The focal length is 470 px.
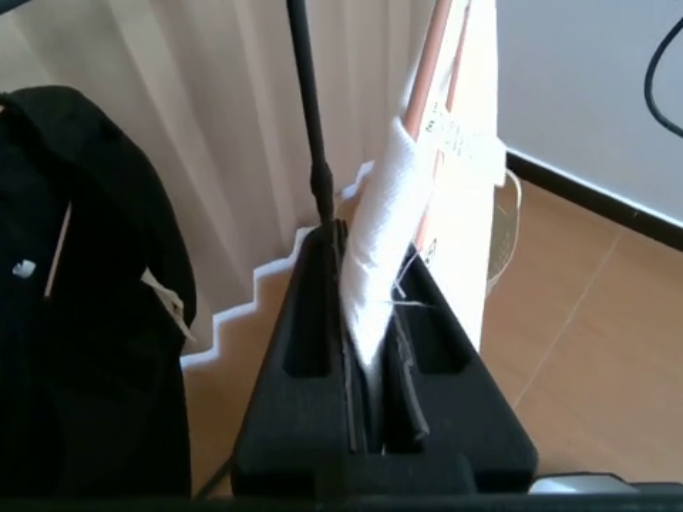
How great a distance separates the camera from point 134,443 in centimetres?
41.2

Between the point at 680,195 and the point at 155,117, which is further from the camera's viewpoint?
the point at 680,195

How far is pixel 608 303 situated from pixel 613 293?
39 mm

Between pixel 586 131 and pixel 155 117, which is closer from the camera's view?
pixel 155 117

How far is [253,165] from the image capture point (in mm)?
1078

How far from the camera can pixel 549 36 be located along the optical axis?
117.9cm

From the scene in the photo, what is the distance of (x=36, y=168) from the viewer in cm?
40.3

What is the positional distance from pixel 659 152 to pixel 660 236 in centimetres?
28.8

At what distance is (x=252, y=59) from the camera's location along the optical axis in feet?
2.922

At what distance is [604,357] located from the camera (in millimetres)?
1240

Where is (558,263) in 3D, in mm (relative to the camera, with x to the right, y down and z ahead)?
(644, 22, 1414)

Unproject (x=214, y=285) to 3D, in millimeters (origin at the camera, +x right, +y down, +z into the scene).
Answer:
(-341, 77, 1233)

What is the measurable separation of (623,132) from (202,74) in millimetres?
1063

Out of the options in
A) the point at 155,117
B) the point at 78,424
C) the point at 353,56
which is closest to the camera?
the point at 78,424

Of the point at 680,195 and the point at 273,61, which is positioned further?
the point at 680,195

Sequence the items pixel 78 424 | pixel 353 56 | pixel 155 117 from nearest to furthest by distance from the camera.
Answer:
pixel 78 424 → pixel 155 117 → pixel 353 56

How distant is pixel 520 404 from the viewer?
3.945 ft

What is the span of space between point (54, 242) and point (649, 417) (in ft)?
4.271

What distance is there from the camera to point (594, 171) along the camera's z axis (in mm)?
1381

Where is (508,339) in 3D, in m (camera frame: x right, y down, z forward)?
(0.459, 0.228, 1.304)

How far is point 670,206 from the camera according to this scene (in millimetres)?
1300

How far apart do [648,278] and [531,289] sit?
0.318 meters

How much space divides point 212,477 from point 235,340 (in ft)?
1.170
